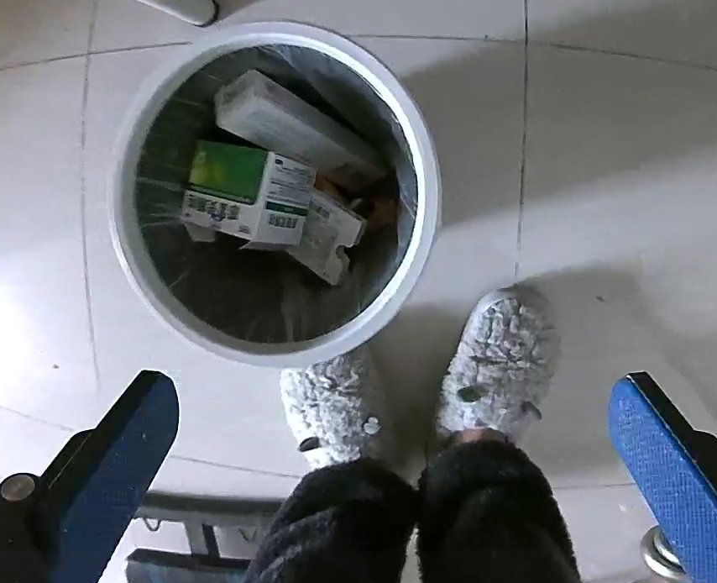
Input: So how far away from us is the green-and-white carton at pixel 238,191 in this picture?
Output: 40.5 centimetres
Input: Which of the spot at pixel 480,414 and the pale long box at pixel 296,128 is the camera farther from?
Output: the spot at pixel 480,414
Input: Under 40 centimetres from the camera, the spot at pixel 393,412? (yes/no)
Output: no
Input: please estimate depth for the spot at pixel 226,159
Output: 40.5 centimetres
Input: Where along the depth axis is the spot at pixel 716,265, counting from the camera?
Output: 55.6 centimetres
